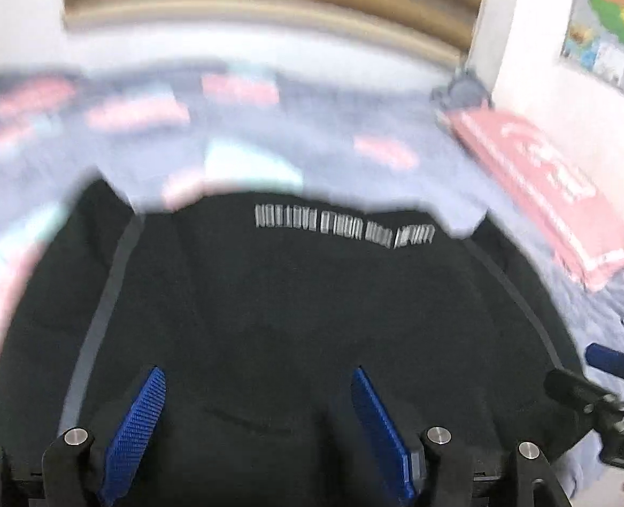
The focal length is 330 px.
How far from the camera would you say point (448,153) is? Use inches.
34.5 in
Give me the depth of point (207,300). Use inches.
8.3 in
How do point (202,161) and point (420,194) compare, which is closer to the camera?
point (202,161)
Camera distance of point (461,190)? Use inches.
26.8 in
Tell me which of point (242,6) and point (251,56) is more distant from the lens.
point (251,56)
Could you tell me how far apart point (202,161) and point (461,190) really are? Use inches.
21.4 in
